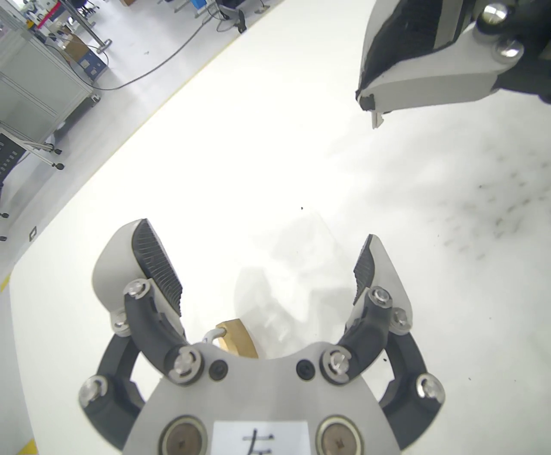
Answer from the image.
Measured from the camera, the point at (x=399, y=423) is 0.056 metres away.
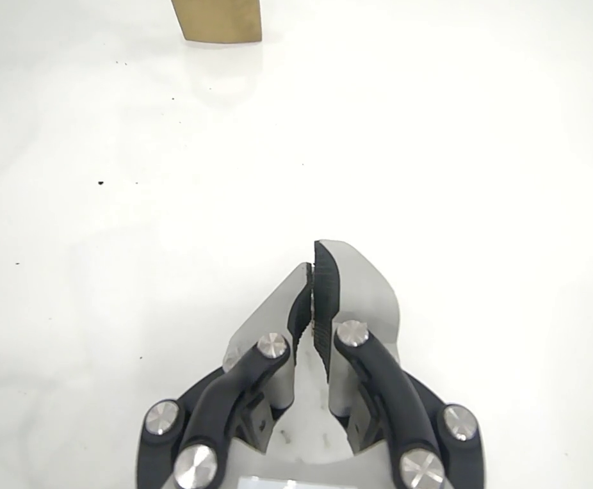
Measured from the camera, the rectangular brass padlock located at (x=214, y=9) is 0.163 metres away.
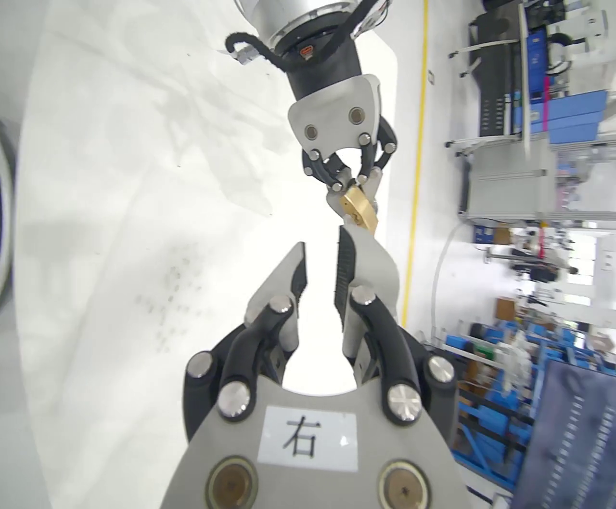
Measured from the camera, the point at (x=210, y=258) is 0.312 metres away.
